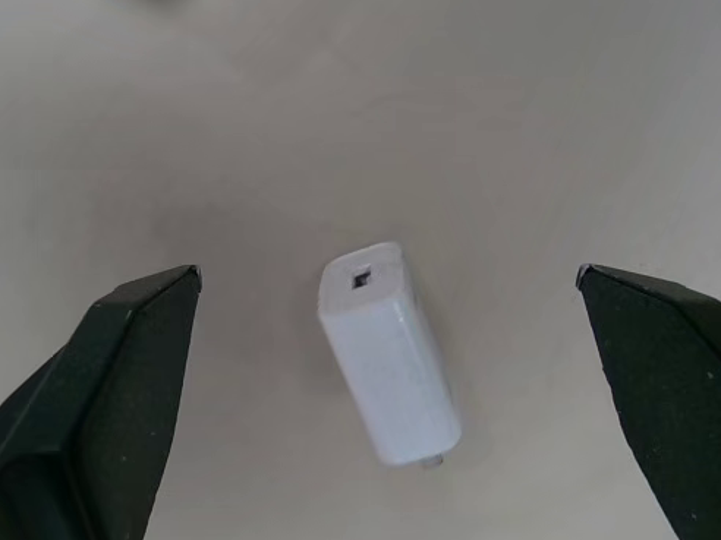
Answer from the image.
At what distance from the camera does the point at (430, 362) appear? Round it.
About 5 inches.

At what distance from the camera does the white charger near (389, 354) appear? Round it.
About 5 inches.

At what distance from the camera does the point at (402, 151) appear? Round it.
About 6 inches.

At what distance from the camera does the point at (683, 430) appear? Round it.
About 3 inches.

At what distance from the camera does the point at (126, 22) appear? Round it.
About 5 inches.

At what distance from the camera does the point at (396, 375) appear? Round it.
About 5 inches.

